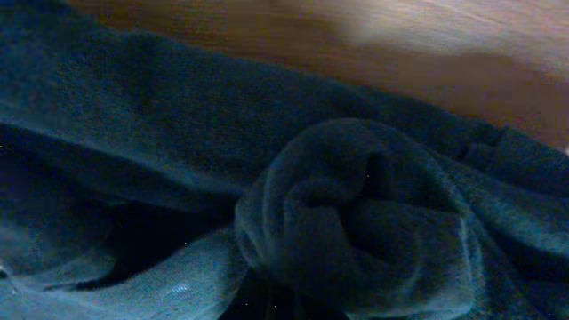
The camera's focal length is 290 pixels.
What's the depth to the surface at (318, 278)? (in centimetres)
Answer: The surface at (318, 278) sits about 7.8 cm away.
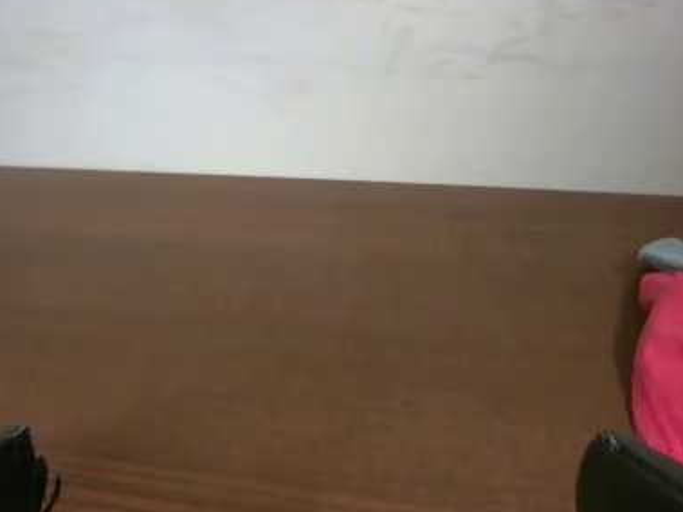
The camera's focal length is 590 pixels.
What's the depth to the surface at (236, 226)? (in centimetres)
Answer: The surface at (236, 226) sits about 52.7 cm away.
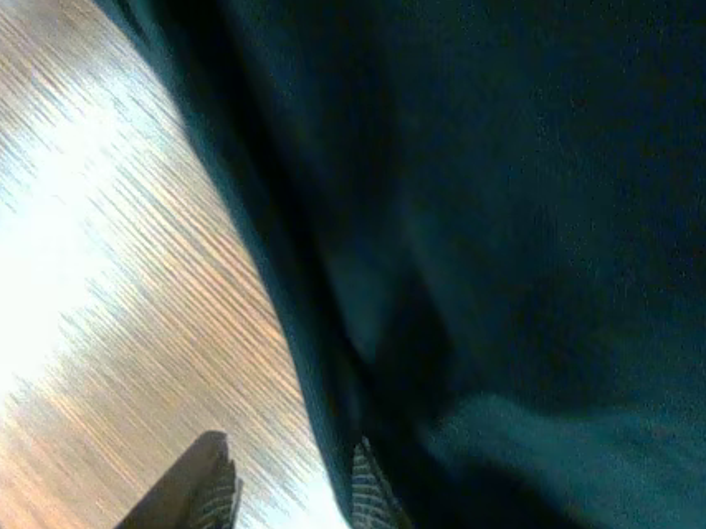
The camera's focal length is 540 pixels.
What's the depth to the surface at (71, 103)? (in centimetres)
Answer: The surface at (71, 103) sits about 12.9 cm away.
